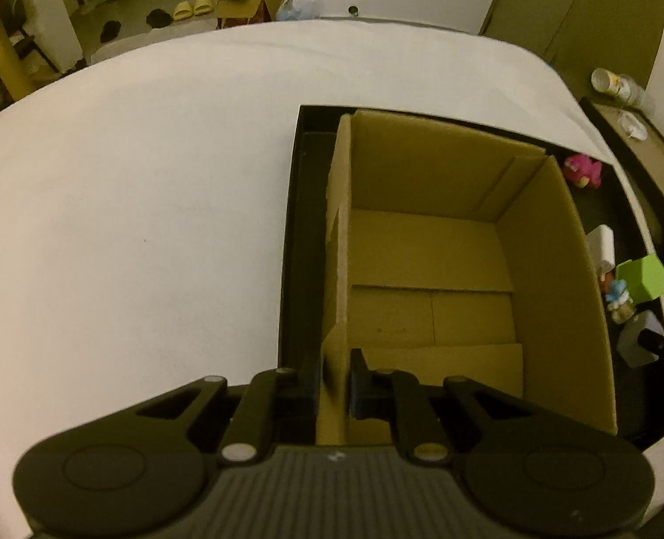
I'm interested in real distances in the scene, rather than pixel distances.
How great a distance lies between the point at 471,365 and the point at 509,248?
10.0 centimetres

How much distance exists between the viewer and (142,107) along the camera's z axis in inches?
12.14

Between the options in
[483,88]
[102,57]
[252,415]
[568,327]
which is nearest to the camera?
[252,415]

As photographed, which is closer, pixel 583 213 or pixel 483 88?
pixel 583 213

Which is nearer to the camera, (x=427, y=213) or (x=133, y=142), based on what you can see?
(x=427, y=213)

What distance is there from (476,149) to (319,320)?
15.9cm

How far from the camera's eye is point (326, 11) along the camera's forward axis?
1.048m

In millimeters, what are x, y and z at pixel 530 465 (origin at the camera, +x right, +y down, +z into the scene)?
(39, 38, 47)

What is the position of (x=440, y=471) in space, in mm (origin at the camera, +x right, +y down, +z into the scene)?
(21, 38, 51)

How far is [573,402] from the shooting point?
0.492ft

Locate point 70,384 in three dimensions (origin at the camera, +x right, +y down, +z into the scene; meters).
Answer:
(-0.216, 0.092, 0.192)

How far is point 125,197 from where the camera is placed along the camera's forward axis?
0.262m

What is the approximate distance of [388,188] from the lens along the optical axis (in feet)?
0.730

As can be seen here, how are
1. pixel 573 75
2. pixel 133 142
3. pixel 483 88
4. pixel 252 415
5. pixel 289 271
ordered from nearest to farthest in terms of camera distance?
1. pixel 252 415
2. pixel 289 271
3. pixel 133 142
4. pixel 483 88
5. pixel 573 75

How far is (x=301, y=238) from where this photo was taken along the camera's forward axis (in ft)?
0.832

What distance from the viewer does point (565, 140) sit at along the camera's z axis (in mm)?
332

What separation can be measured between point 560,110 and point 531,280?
35.1cm

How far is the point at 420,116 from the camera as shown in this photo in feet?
0.958

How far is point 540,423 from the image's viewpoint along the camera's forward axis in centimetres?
6.0

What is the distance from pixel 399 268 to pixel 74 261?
0.284 metres

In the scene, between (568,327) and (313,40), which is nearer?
(568,327)

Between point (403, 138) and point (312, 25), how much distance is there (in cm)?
35.1

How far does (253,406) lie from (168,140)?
0.311m
